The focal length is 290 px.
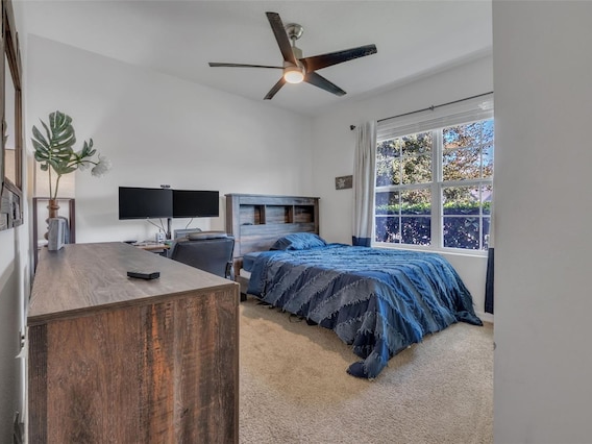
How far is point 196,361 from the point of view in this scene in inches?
30.6

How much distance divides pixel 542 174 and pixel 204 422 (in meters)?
1.02

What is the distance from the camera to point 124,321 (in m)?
0.69

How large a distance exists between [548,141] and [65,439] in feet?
3.93

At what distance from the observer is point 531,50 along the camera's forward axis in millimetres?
634

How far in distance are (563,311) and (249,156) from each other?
13.5 feet

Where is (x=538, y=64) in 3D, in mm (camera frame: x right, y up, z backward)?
(526, 342, -621)

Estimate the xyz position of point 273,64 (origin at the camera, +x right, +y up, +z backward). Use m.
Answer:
(-0.25, 1.77, -3.28)

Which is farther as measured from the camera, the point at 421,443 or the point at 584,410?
the point at 421,443

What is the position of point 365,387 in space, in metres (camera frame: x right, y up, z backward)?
(0.43, -1.03, -1.81)

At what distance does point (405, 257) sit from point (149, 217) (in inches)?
108

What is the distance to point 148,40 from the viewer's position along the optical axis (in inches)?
111

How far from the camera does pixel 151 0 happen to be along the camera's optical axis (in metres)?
2.30

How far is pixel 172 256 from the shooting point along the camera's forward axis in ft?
7.00

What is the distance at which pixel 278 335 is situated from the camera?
102 inches

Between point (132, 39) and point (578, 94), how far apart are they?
11.2 feet

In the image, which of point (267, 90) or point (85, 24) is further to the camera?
point (267, 90)

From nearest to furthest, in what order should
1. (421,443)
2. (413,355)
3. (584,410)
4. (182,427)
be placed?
(584,410), (182,427), (421,443), (413,355)

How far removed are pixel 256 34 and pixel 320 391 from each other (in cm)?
296

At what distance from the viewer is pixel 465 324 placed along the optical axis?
2848 millimetres

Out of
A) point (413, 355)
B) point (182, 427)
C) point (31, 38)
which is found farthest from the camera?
point (31, 38)

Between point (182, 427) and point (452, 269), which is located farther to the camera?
point (452, 269)

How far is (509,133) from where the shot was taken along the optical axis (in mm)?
668
